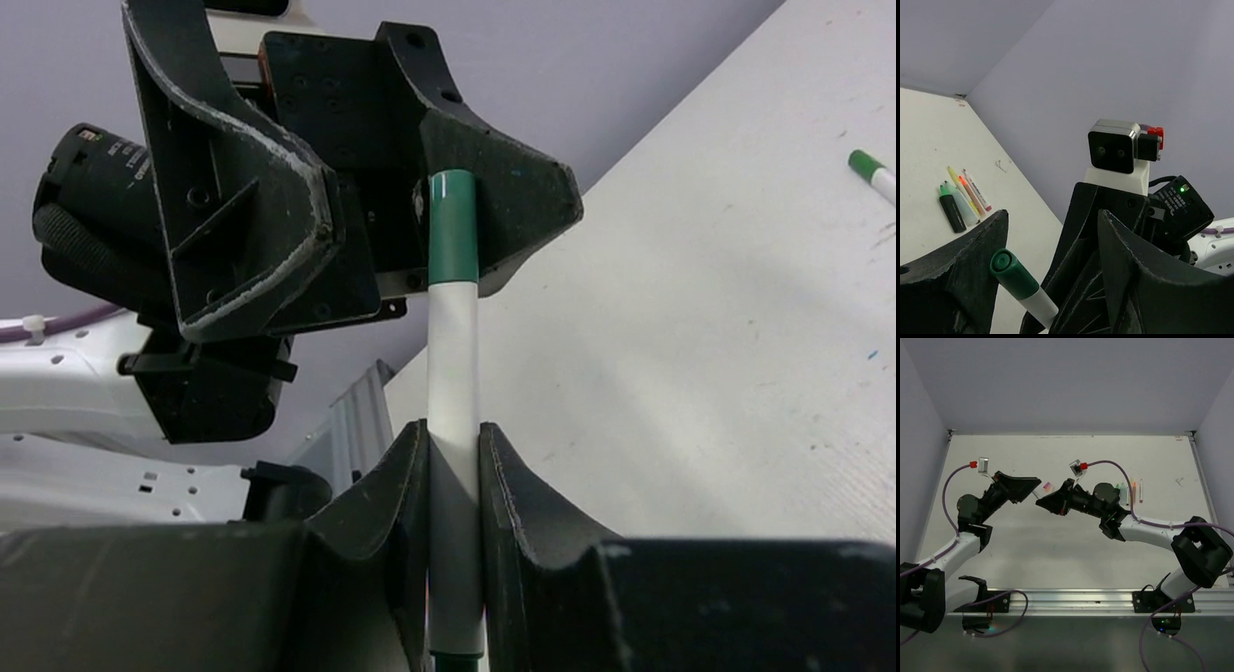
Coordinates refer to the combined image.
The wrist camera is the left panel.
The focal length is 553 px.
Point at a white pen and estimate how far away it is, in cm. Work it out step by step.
Location: (454, 364)
Edge pixels: (428, 421), (479, 420)
Size in the image = √((479 − 428)² + (421 − 420)²) = 51 px
True size ≈ 1.2 cm
Depth = focal length × true size / size in the image = 553 × 1.2 / 51 = 13.0 cm
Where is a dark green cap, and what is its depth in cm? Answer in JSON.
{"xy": [451, 225], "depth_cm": 13.9}
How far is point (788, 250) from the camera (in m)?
0.388
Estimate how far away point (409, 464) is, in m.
0.109
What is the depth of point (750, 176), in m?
0.454
